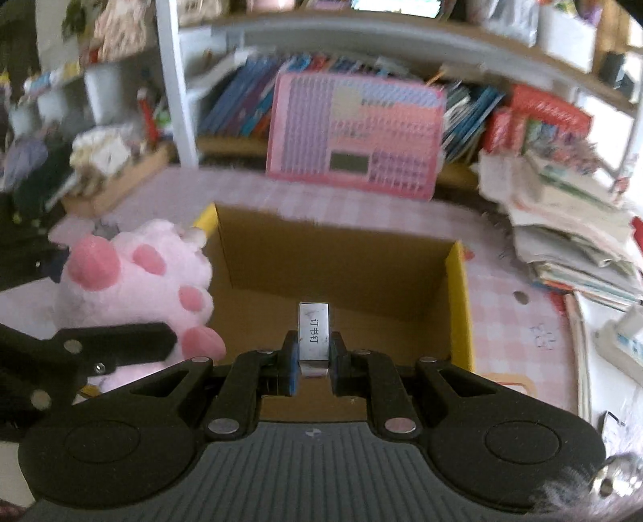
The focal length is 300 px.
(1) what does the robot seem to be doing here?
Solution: it looks like it's moving a small item into or out of an open box on the table.
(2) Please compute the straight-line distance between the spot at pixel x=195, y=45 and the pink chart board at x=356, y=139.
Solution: 0.436 meters
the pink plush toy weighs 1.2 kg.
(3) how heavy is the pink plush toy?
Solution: the pink plush toy weighs 1.2 kg.
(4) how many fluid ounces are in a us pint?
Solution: there are 16 us fluid ounces in a us pint.
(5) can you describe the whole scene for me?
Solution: a black gripper is held over an open cardboard box with yellow edges on a pink checkered tablecloth, with a pink plush toy to the left. behind it are a pink chart board and shelves packed with books, and there's a messy stack of papers on the right.
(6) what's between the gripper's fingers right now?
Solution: it's holding a small silvery-white block-shaped item with dark writing on its face.
